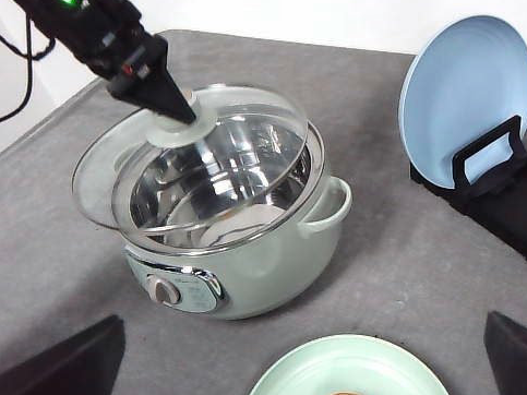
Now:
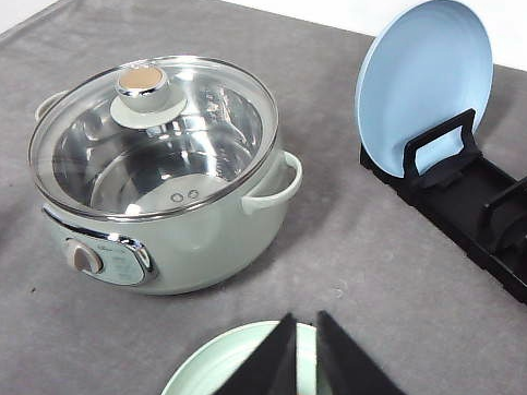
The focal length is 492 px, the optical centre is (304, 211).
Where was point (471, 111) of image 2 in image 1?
[517, 118]
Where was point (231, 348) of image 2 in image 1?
[303, 362]
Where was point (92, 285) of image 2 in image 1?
[172, 315]
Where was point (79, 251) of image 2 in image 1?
[159, 285]
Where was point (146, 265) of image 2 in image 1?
[218, 293]
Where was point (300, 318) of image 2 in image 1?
[364, 331]
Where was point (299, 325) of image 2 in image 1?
[364, 337]
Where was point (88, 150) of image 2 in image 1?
[159, 193]
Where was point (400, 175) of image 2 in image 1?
[451, 186]
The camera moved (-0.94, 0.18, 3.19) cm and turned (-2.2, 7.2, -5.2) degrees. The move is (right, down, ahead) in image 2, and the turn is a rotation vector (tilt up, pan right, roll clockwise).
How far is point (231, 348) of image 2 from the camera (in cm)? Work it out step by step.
Match in image 1: (303, 362)
Lens distortion: small
Without the rotation = (303, 362) rotated by (2.2, -7.2, 5.2) degrees = (228, 339)
Disparity in y = 339 − 348 = -9 px, too small to triangulate
Estimated depth ≈ 46.1 cm
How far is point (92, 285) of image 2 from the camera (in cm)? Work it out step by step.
Match in image 1: (172, 315)
Lens distortion: small
Without the rotation = (172, 315) rotated by (2.2, -7.2, 5.2) degrees = (96, 284)
Disparity in x = 96 − 92 = 4 px, too small to triangulate
Estimated depth ≈ 53.1 cm
